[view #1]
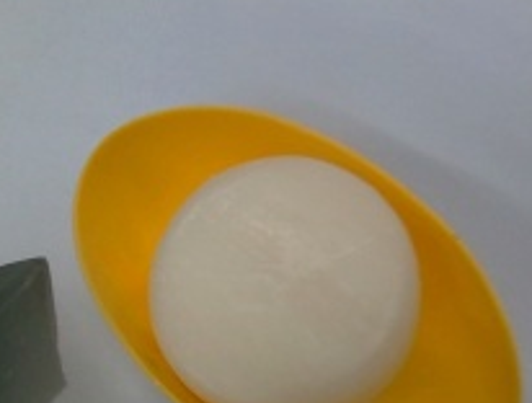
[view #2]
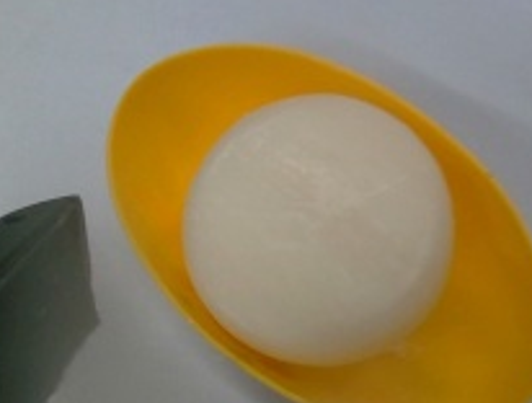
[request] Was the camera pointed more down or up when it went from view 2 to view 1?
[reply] up
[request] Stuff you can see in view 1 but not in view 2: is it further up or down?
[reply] up
